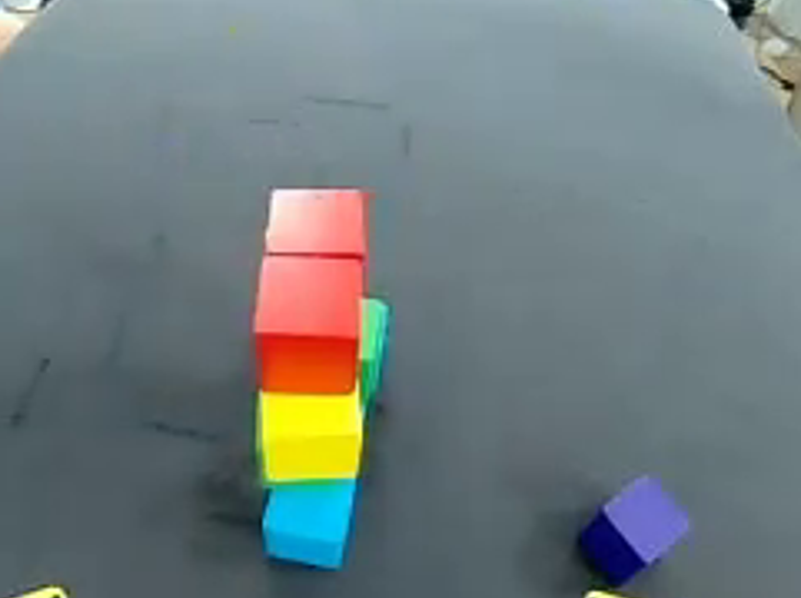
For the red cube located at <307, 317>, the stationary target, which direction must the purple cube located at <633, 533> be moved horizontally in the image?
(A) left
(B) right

(A)

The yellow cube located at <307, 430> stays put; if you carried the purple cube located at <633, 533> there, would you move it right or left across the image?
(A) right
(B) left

(B)

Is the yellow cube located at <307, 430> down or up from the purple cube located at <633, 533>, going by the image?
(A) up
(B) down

(A)

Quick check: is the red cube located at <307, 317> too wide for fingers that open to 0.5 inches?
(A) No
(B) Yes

(B)

